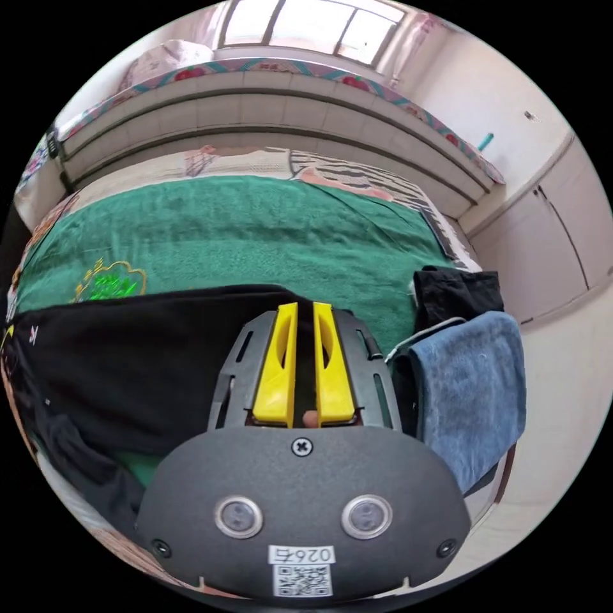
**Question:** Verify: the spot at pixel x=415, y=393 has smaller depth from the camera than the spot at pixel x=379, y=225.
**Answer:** yes

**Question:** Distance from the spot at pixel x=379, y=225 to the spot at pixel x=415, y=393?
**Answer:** The real-world distance between the spot at pixel x=415, y=393 and the spot at pixel x=379, y=225 is approximately 40.3 centimeters.

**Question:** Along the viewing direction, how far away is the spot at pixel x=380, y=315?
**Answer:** The spot at pixel x=380, y=315 is at a depth of 33.0 centimeters.

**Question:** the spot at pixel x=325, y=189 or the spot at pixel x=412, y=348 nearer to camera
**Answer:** Comparing how far the spot at pixel x=325, y=189 and the spot at pixel x=412, y=348 are from the camera, the nearer is the spot at pixel x=412, y=348.

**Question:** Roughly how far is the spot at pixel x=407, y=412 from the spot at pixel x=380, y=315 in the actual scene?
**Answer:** The spot at pixel x=407, y=412 and the spot at pixel x=380, y=315 sit about 19.8 centimeters from each other.

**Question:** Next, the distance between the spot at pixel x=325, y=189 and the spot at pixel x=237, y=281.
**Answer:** Going straight from the spot at pixel x=325, y=189 to the spot at pixel x=237, y=281 covers 34.5 centimeters.

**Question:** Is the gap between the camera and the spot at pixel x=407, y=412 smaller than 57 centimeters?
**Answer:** yes

